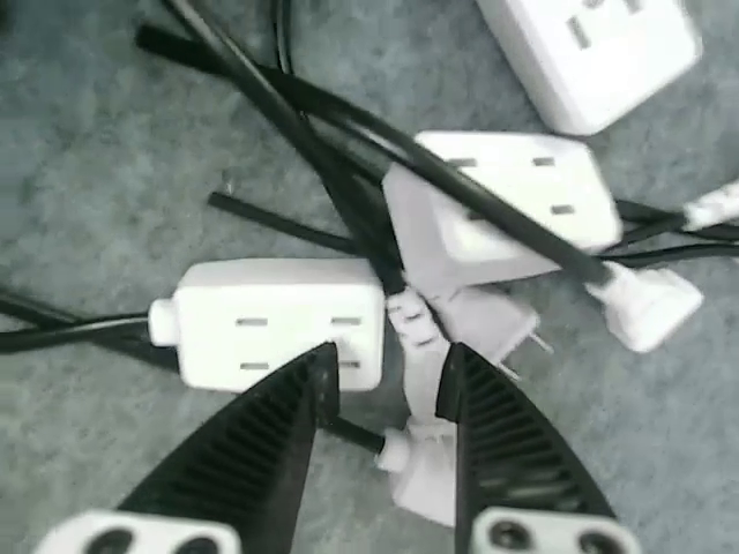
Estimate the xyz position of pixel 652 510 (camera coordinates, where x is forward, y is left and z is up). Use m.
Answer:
(0.232, -0.127, -0.106)

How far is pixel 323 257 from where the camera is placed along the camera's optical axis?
5.99 inches

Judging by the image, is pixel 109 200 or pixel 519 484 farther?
pixel 109 200

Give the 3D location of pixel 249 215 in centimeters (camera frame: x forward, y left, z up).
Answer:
(14.1, 3.1, 1.5)

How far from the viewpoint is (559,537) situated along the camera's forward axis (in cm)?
7.6

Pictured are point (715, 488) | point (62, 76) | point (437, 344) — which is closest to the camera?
point (62, 76)

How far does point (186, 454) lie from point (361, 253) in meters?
0.075

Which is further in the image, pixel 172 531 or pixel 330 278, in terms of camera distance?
pixel 330 278

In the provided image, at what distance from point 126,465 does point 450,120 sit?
144mm

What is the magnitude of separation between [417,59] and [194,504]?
0.115 meters

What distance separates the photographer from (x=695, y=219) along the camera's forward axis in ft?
0.524

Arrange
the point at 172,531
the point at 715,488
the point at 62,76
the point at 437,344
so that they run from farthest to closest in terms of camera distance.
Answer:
the point at 715,488
the point at 437,344
the point at 62,76
the point at 172,531

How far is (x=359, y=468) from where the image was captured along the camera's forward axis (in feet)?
0.598

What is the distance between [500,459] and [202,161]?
99mm

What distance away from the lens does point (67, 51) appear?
11.8 cm

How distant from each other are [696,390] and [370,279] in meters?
0.152

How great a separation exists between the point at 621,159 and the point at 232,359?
131 millimetres

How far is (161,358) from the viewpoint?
149 millimetres

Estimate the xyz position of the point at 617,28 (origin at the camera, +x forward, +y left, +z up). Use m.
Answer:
(0.125, -0.060, 0.058)

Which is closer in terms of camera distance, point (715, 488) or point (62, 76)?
point (62, 76)

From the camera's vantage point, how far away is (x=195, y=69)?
12.4 cm

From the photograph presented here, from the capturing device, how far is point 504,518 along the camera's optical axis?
2.98 inches

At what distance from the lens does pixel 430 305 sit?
15.0 centimetres
